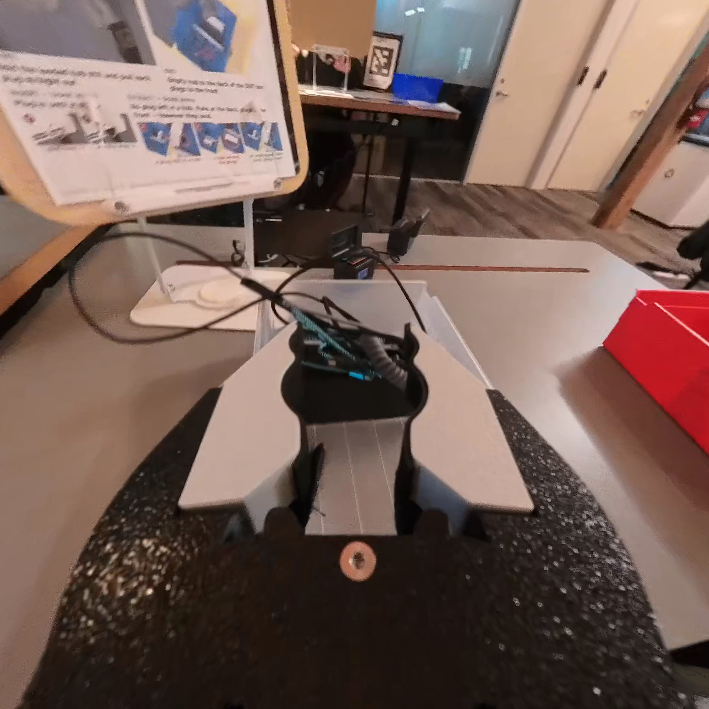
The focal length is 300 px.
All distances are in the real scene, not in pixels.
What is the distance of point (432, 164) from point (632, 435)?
422.0cm

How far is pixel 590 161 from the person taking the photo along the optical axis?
3.96m

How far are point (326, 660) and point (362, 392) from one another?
26.3cm

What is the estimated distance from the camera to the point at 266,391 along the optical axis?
0.09 metres

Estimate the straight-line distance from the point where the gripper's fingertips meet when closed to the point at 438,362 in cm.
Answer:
5.9

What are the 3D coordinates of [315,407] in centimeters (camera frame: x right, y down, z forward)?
(-4.1, 5.5, 31.0)

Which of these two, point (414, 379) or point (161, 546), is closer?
point (161, 546)

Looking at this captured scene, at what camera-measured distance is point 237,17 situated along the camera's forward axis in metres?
0.34

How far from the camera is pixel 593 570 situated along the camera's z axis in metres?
0.05

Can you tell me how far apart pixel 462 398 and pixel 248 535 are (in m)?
0.07

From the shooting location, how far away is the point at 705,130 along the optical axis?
11.441ft

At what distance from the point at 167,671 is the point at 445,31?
4.38 metres

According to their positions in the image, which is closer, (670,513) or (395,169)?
(670,513)

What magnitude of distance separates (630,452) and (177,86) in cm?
66.5

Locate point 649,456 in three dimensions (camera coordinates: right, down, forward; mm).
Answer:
(354, 123, 357)

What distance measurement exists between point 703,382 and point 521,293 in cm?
30.1

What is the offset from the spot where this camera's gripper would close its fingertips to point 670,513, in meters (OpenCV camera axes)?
(0.329, 0.181, 0.158)

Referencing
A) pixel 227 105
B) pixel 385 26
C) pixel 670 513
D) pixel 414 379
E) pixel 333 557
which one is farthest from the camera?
pixel 385 26

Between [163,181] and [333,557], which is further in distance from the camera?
[163,181]

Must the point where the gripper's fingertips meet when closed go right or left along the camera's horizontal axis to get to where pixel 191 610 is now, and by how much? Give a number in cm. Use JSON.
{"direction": "left", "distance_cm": 2.4}

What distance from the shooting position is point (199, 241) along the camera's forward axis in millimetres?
619

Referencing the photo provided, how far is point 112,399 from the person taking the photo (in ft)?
1.11

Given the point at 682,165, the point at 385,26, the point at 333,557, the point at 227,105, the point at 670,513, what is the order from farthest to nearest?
the point at 682,165
the point at 385,26
the point at 227,105
the point at 670,513
the point at 333,557

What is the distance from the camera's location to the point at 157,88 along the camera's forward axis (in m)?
0.31

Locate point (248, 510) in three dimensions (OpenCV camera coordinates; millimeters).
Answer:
(-22, 33, 63)

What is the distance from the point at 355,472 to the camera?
304mm

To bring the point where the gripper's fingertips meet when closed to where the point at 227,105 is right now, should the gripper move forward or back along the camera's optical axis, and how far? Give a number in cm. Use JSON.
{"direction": "forward", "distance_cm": 20.6}
